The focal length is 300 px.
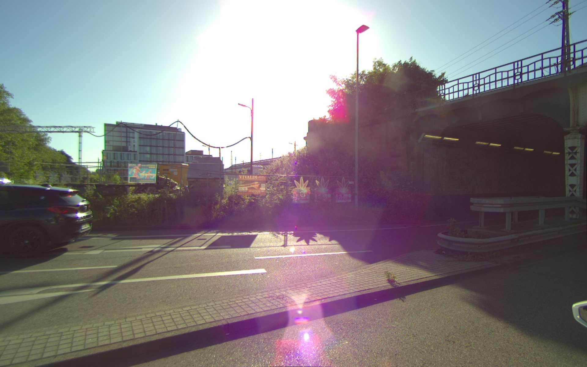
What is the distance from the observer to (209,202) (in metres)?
13.0

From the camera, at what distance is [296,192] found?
45.1 feet

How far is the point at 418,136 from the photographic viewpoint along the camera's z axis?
1564 centimetres

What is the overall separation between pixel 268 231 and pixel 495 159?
1796cm

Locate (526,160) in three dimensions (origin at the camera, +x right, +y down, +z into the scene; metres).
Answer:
(17.59, -1.83, 22.93)

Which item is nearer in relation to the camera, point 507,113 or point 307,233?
point 307,233

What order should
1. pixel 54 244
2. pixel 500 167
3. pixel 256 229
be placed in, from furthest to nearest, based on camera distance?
pixel 500 167 → pixel 256 229 → pixel 54 244

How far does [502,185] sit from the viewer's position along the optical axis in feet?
69.0

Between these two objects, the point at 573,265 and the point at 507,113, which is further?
the point at 507,113

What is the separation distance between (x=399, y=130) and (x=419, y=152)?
1615 mm

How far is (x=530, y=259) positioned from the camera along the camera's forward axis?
7.05 metres

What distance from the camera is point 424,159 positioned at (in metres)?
16.4

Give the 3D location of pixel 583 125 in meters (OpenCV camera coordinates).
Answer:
(11.09, -2.24, 11.60)

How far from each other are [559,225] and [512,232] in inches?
117

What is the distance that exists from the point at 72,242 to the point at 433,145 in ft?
54.3

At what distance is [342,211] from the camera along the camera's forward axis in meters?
13.5

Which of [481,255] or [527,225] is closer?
[481,255]

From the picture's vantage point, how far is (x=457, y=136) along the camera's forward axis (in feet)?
55.8

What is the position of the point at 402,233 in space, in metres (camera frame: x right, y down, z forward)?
(3.69, 1.59, 10.39)

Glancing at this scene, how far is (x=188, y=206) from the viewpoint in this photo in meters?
12.5

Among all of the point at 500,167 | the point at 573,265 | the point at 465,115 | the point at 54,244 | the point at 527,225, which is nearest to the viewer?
the point at 573,265

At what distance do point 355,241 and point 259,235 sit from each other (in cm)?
294

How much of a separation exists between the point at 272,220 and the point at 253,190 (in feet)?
5.47
